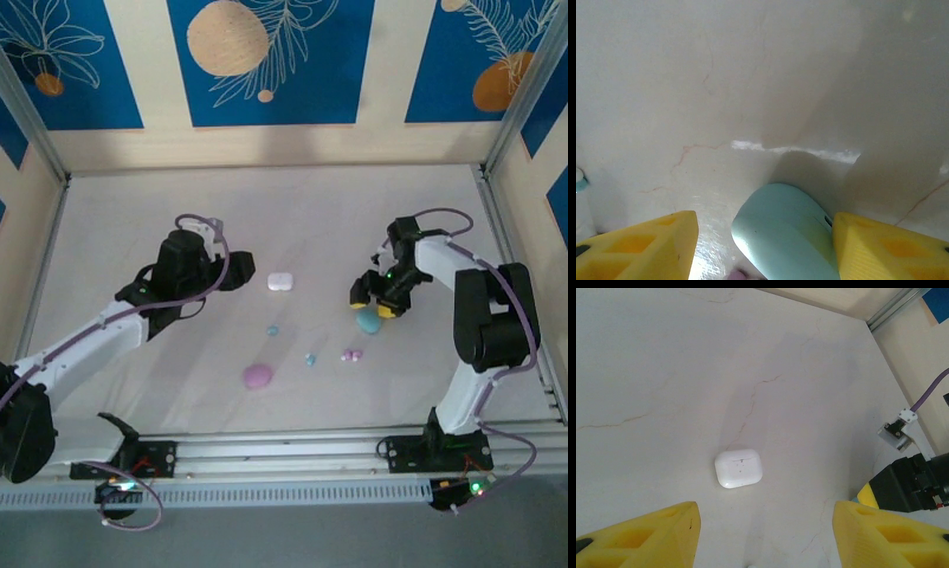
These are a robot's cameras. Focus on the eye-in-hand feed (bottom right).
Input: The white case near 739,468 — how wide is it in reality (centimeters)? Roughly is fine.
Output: 6
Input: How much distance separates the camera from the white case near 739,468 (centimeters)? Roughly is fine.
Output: 27
